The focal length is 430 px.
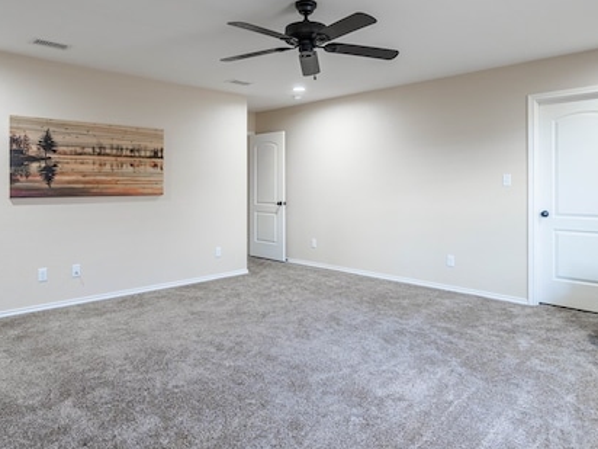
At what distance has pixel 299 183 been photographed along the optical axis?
6.46 meters

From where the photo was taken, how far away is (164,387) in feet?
8.38

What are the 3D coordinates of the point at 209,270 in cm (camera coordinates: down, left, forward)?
(57, 112, 541)

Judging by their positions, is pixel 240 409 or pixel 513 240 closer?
pixel 240 409

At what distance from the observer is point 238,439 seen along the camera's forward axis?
6.73 feet

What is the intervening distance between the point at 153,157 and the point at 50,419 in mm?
3105

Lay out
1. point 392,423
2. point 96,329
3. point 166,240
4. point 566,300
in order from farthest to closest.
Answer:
point 166,240
point 566,300
point 96,329
point 392,423

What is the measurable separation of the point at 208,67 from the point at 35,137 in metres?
1.75

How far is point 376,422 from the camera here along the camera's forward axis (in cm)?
221

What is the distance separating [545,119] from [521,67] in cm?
57

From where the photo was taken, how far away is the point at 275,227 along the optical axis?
6.72m

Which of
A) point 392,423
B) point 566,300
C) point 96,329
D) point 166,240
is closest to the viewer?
point 392,423

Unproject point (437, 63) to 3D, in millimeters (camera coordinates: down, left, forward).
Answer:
(-1586, -1357, 4186)

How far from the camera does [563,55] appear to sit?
3958 mm

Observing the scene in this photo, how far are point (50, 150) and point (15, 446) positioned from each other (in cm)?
290

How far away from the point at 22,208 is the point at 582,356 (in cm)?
471

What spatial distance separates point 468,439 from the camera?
2.07 m

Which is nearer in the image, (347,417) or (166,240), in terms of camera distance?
(347,417)

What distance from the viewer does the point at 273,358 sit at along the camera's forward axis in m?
2.99

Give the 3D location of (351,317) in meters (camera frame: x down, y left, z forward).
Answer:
(0.82, -0.47, 3.91)

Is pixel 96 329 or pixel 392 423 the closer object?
pixel 392 423

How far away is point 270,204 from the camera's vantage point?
673cm

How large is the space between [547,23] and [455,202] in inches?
81.6
